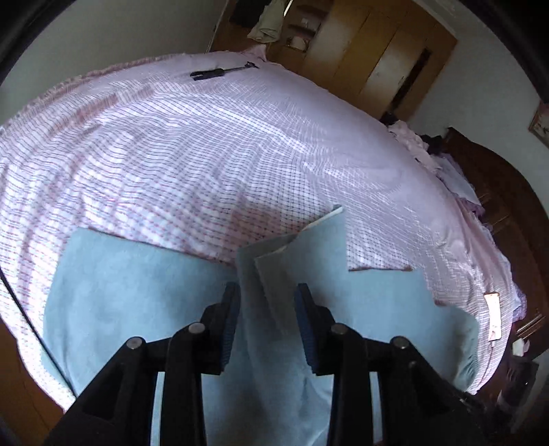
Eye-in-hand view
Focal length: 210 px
distance from camera to pixel <210, 410>?
A) 0.723 meters B) 0.199 meters C) 0.104 meters D) 0.379 meters
=> C) 0.104 meters
Tell me the distance between the camera and pixel <189, 142>.
A) 0.467 meters B) 0.235 meters
=> B) 0.235 meters
Find the distance between pixel <234, 123> and the camera.
A) 0.096 meters B) 0.305 meters C) 0.171 meters D) 0.542 meters
=> B) 0.305 meters
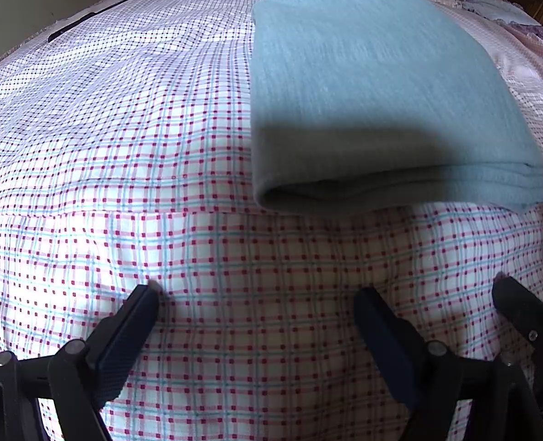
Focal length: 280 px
distance from camera to pixel <83, 331>?
A) 0.179 meters B) 0.042 meters C) 0.087 meters
=> C) 0.087 meters
Tell me the distance between the camera and pixel <93, 349>.
A) 0.062 meters B) 0.112 meters
=> A) 0.062 meters
Find the distance between pixel <307, 34> and the camera.
A) 0.324 meters B) 0.201 meters C) 0.522 meters D) 0.125 meters
=> D) 0.125 meters
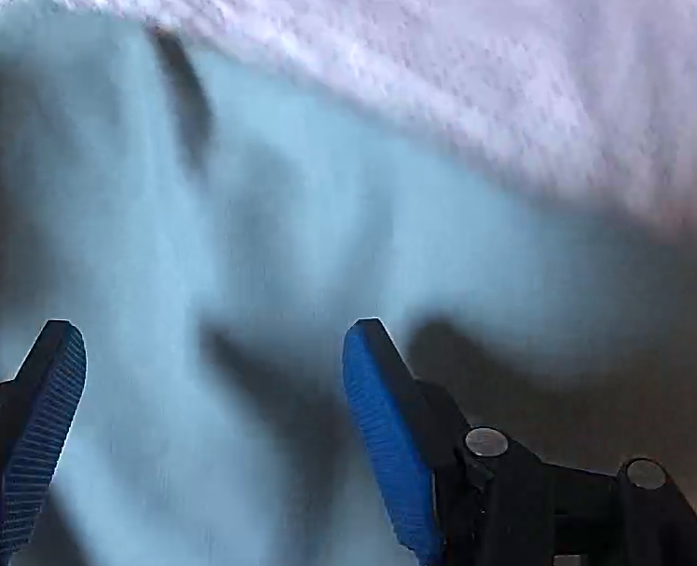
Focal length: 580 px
distance from camera to pixel <494, 173>?
A) 0.168 meters B) 0.053 meters C) 0.298 meters D) 0.094 meters
=> A) 0.168 meters
Tell me the distance between the camera and pixel <567, 239>.
A) 0.439 meters B) 0.159 meters C) 0.096 meters D) 0.264 meters
=> B) 0.159 meters
Find the distance between pixel <472, 50> and the camera.
A) 0.190 meters B) 0.295 meters
=> A) 0.190 meters
